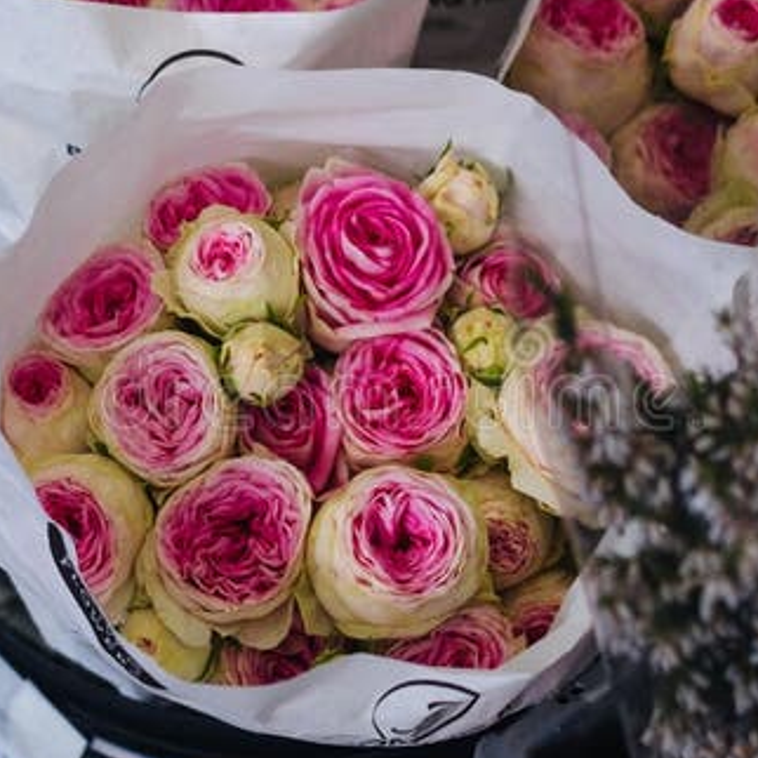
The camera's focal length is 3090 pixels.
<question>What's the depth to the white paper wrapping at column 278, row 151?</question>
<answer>around 1.152 m</answer>
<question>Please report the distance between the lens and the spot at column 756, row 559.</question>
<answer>around 0.868 m</answer>
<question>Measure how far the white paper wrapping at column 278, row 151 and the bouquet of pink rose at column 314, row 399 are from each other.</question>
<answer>around 0.104 m</answer>
